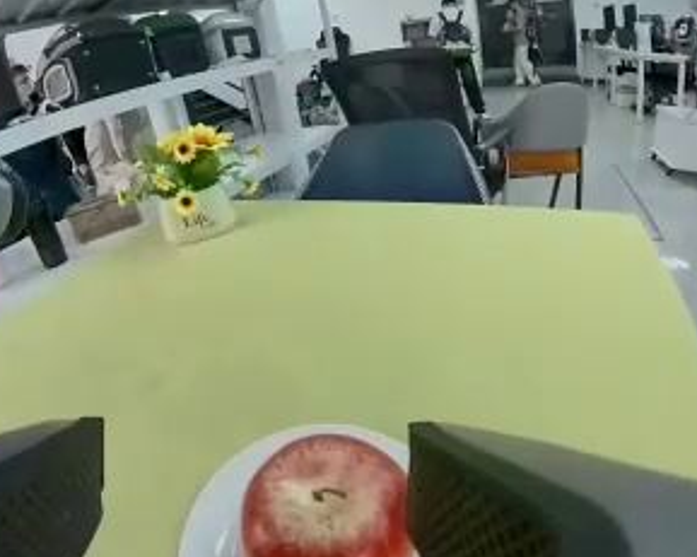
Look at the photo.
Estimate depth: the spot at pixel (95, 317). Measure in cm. Depth: 38.0 cm.
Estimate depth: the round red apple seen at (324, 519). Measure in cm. Depth: 13.0 cm.
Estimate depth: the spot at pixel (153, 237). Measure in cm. Depth: 57.2 cm.
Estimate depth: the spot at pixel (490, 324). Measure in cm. Depth: 32.9 cm.
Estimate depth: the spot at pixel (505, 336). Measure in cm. Depth: 31.6 cm.
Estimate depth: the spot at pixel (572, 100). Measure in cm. Depth: 130.4 cm.
